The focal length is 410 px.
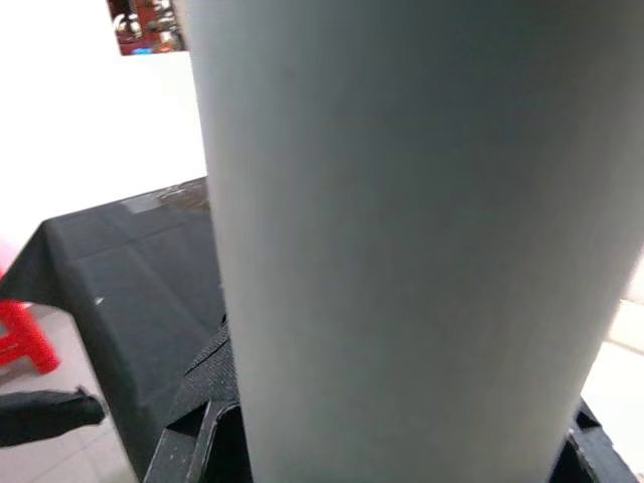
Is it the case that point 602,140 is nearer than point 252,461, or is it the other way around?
point 602,140

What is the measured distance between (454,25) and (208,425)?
0.200ft

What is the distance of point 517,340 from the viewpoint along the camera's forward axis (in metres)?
0.046

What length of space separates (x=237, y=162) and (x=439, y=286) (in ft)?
0.080

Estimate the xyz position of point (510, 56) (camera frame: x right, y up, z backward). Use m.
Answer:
(0.016, 0.015, -0.033)

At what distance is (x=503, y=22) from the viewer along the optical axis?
3.3cm

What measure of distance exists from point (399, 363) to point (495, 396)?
1.4cm

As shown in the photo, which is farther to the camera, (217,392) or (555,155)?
(217,392)

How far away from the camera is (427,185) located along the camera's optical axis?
0.038 meters

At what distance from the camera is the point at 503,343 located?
0.046 m

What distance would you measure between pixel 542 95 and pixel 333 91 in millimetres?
18

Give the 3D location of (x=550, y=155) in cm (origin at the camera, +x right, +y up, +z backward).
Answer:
(2.1, 0.7, -3.7)

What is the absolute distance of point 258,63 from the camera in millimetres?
36

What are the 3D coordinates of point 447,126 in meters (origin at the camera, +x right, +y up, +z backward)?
(0.011, 0.010, -0.035)

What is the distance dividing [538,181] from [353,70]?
20 mm

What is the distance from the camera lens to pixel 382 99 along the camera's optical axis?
3.5cm

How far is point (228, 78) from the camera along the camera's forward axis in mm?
39

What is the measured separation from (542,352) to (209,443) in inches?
1.87

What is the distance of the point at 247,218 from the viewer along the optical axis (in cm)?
4.5

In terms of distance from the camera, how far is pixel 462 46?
0.109ft

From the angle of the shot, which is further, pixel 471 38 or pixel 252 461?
pixel 252 461
